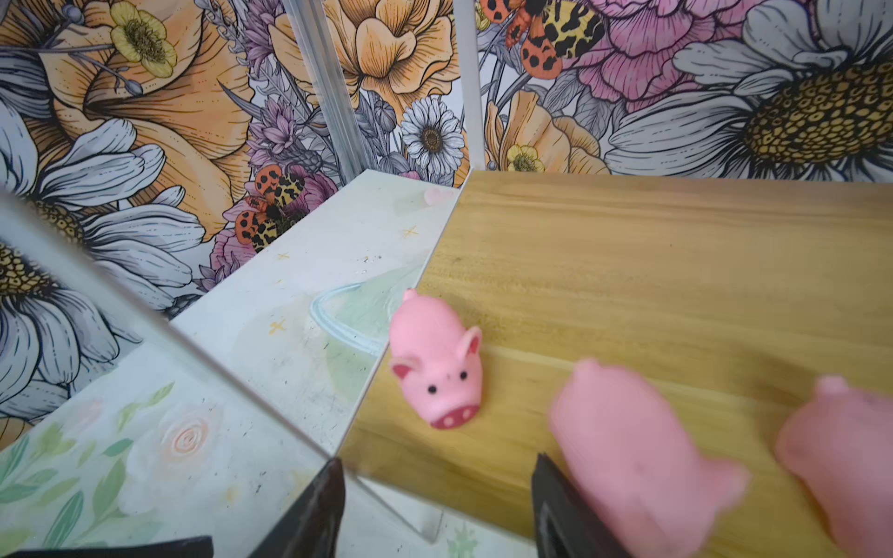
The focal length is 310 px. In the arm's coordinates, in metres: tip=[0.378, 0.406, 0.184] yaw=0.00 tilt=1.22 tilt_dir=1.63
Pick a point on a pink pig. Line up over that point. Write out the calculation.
Pink pig: pixel (435, 351)
Spot straight below the gripper: (440, 486)
Error right in the image: about 0.002 m
Error up in the image: about 0.031 m
Image right, in the arm's axes = (cos(yaw), sin(yaw)) = (cos(0.00), sin(0.00)) = (1.000, 0.000)
Image up, in the arm's axes = (-sin(yaw), cos(yaw)) = (0.000, 1.000)
Move = error right * image right + error up * image up = 0.002 * (1.000, 0.000) + 0.031 * (0.000, 1.000) = (0.002, 0.031) m
New position = tip + move = (0.378, 0.406) + (0.002, 0.031) = (0.380, 0.437) m
Distance to move = sqrt(0.002^2 + 0.031^2) = 0.031 m
Lined up before the move (within 0.02 m)? 0.031 >= 0.02, so no
